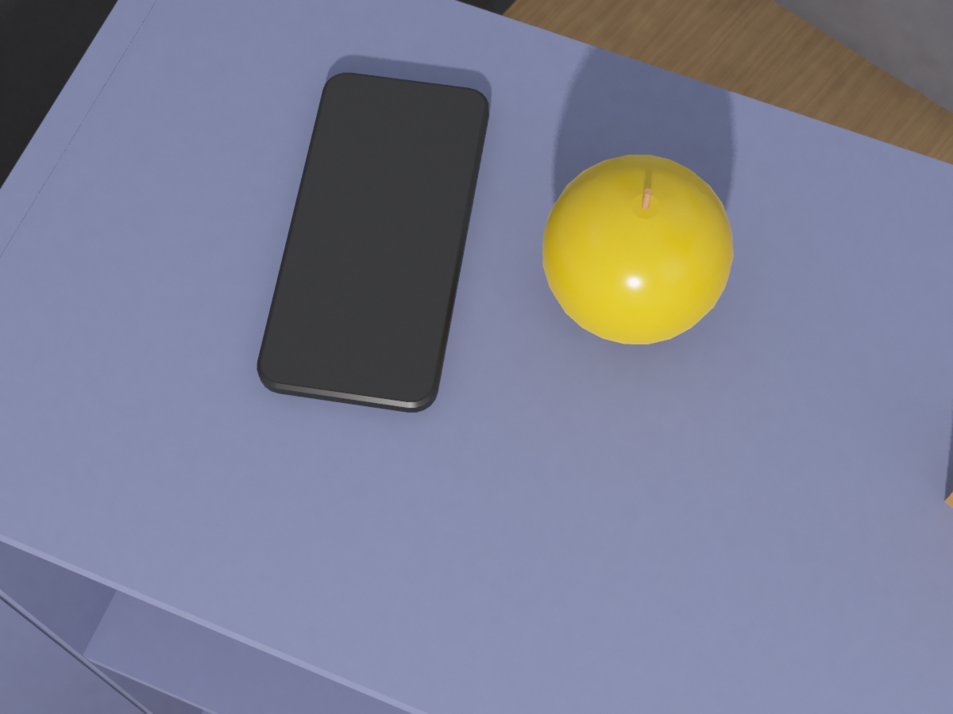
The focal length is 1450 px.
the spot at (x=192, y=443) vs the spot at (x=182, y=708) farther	The spot at (x=182, y=708).
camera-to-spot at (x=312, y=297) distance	55 centimeters.
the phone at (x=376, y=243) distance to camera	56 centimeters.
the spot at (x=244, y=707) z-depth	80 centimeters.
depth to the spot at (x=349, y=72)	59 centimeters.
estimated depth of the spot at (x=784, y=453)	53 centimeters.
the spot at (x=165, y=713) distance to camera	101 centimeters.
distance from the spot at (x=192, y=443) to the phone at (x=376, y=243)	10 centimeters.
